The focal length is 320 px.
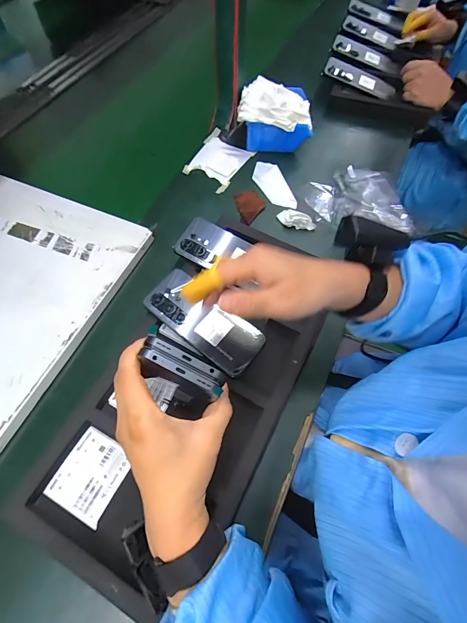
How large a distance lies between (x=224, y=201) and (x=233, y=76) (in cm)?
23.7

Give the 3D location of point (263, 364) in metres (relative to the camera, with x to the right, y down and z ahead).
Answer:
(0.040, 0.071, 0.427)

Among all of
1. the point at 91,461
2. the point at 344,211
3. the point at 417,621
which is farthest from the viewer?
the point at 344,211

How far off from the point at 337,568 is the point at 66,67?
1.058 metres

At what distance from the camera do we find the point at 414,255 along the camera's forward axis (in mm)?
334

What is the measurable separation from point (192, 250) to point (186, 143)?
46.73 inches

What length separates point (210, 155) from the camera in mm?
647

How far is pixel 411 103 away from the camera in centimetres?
72.7

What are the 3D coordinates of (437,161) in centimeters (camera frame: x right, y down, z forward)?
(55.7, -40.8, 88.0)

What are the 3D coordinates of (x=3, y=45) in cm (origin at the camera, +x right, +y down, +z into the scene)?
(-77.4, -89.6, 108.5)

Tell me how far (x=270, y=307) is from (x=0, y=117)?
85.4cm

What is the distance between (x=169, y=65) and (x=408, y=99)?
881 mm

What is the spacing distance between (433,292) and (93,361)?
421mm

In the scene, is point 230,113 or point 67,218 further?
point 230,113

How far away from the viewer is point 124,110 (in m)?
1.297

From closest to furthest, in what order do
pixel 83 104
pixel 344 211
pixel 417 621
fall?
pixel 417 621, pixel 344 211, pixel 83 104

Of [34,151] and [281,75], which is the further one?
[34,151]

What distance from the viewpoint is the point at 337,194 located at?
0.622 meters

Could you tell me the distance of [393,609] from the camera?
0.194 meters

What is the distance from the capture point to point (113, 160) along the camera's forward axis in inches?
59.60

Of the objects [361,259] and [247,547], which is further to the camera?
[361,259]

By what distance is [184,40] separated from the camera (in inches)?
42.96

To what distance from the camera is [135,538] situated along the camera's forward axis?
0.291 metres
